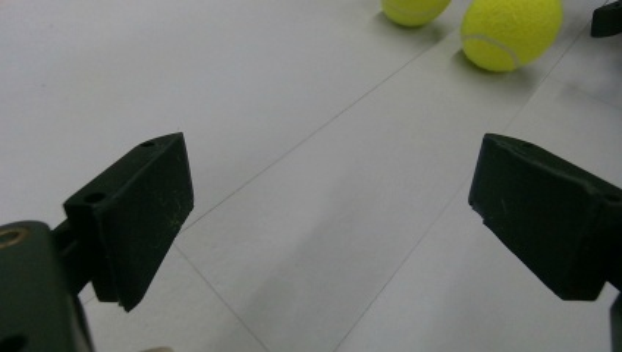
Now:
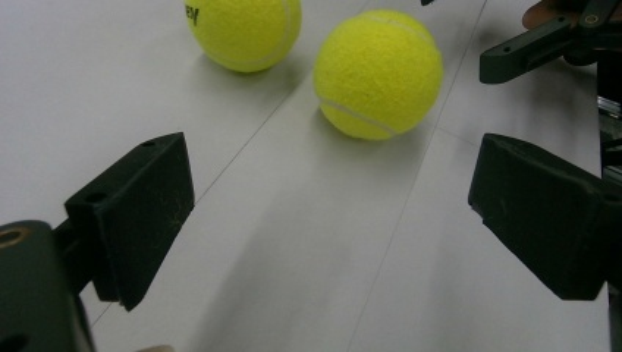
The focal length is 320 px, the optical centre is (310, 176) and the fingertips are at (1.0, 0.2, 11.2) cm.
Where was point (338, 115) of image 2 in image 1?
[478, 44]
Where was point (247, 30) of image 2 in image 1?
out of view
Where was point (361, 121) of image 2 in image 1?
[495, 46]
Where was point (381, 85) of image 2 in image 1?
[517, 18]
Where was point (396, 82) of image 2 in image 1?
[528, 17]
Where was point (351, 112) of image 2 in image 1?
[489, 40]
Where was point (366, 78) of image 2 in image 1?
[506, 14]
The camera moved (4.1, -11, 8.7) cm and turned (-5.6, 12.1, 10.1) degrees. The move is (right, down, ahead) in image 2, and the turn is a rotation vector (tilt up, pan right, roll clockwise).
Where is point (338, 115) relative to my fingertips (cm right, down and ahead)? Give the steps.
Same point in image 1: (478, 44)
Lens distortion: small
Without the rotation = (478, 44) rotated by (5.6, -12.1, -10.1) degrees = (379, -4)
Shift in y = -4 − 115 = -119 px
Pixels from centre = -4 − 176 = -180 px
Depth = (focal length × move down − pixels from centre × move ahead) / shift = (320 × (-11) − (-180) × 8.7) / (-119) = (-3520 − (-1566)) / (-119) = -1954 / (-119) = 16.4 cm
Right of the camera = (x − centre x) × depth / focal length = (338 − 310) × 16.4 / 320 = 1.4 cm
Down from the camera = (y − centre y) × depth / focal length = (115 − 176) × 16.4 / 320 = -3.1 cm
From the fingertips = (right, down, depth) − fingertips = (1.4, -3.1, 16.4) − (1.0, 0.2, 11.2) = (0.4, -3.3, 5.2) cm
Is that point where the fingertips would close? no
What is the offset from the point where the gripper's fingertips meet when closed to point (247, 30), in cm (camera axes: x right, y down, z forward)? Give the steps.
Same point in image 1: out of view, so can't triangulate
Depth by eye ≈ 16.4 cm
Right of the camera = (x − centre x) × depth / focal length = (247 − 310) × 16.4 / 320 = -3.2 cm
Down from the camera = (y − centre y) × depth / focal length = (30 − 176) × 16.4 / 320 = -7.5 cm
From the fingertips = (right, down, depth) − fingertips = (-3.2, -7.5, 16.4) − (1.0, 0.2, 11.2) = (-4.2, -7.7, 5.2) cm
Is that point where the fingertips would close? no
